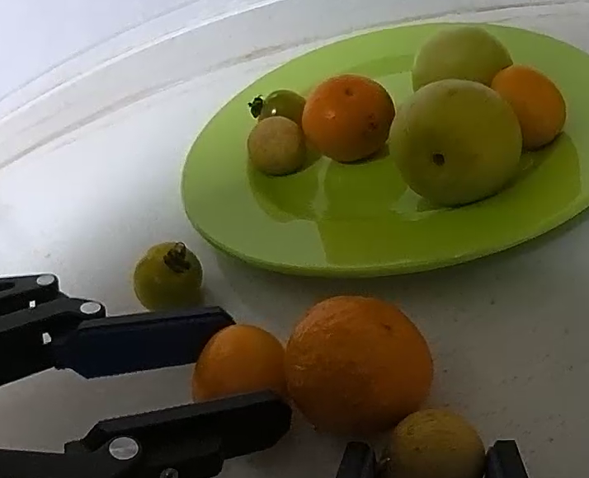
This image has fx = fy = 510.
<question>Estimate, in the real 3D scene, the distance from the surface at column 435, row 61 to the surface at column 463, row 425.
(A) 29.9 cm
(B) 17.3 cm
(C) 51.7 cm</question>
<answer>(B) 17.3 cm</answer>
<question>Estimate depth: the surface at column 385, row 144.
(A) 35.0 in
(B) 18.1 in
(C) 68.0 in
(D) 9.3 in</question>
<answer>(D) 9.3 in</answer>
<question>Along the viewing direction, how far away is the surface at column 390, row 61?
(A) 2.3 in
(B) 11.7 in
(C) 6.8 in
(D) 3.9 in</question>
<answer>(B) 11.7 in</answer>
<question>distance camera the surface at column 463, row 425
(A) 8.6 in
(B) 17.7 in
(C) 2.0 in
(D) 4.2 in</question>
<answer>(D) 4.2 in</answer>
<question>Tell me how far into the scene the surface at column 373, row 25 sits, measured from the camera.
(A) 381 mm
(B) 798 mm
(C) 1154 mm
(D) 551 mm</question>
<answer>(A) 381 mm</answer>
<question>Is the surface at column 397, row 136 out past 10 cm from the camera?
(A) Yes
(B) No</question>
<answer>(A) Yes</answer>
